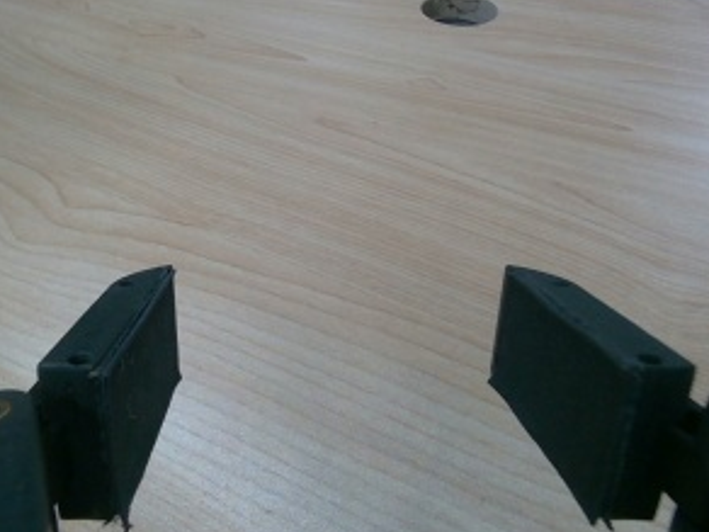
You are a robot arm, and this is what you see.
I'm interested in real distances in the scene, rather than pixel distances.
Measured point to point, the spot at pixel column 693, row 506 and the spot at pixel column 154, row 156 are 23.8 cm apart.
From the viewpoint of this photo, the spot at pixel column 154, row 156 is 24.6 cm away.
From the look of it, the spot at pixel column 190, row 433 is 15.9 cm from the camera.
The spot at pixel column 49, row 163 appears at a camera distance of 23.9 cm.
